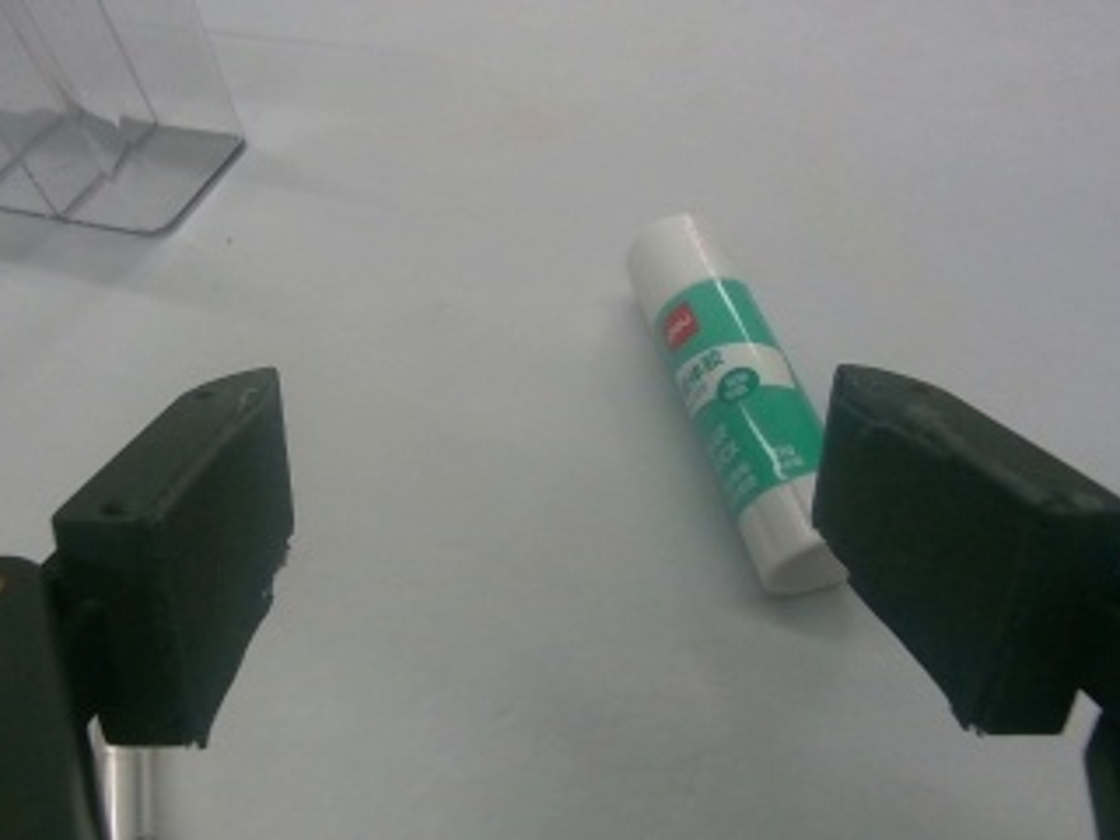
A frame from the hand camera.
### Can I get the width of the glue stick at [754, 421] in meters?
roughly 0.023 m

